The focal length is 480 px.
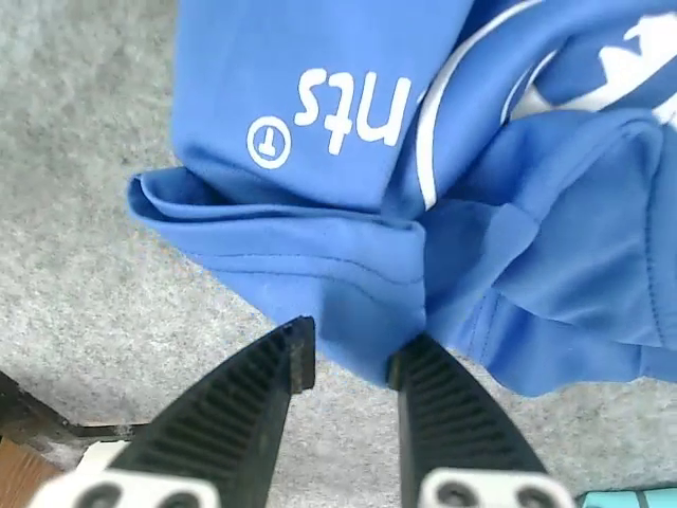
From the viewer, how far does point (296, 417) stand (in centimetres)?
24.6

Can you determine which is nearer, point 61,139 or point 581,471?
point 61,139

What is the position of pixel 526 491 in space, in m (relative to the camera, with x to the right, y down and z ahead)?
(0.027, 0.036, 0.073)

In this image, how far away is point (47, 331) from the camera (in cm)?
22.6

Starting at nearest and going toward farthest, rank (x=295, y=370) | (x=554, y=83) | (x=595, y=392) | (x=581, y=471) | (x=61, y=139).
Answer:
(x=295, y=370), (x=554, y=83), (x=61, y=139), (x=595, y=392), (x=581, y=471)

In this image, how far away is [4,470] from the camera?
0.920 feet

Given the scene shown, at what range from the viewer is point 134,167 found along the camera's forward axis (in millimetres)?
178

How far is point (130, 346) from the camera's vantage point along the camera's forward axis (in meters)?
0.228

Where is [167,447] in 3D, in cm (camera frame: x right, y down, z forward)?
(-3.1, 3.3, 8.3)

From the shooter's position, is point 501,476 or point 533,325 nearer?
point 501,476

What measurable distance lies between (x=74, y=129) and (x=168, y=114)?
3.6 centimetres

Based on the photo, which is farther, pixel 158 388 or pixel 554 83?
pixel 158 388

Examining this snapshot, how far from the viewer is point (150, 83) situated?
162 millimetres

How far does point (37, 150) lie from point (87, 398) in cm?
13.6

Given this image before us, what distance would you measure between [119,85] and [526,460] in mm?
164

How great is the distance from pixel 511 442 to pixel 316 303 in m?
0.069

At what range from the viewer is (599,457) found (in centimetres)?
24.7

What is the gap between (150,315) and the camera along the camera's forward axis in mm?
217

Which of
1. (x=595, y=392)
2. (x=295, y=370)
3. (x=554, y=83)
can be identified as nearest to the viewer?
(x=295, y=370)

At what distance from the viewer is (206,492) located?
70mm

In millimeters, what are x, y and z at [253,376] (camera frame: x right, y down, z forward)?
(-21, 27, 105)

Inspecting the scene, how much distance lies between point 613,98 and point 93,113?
17.1 centimetres
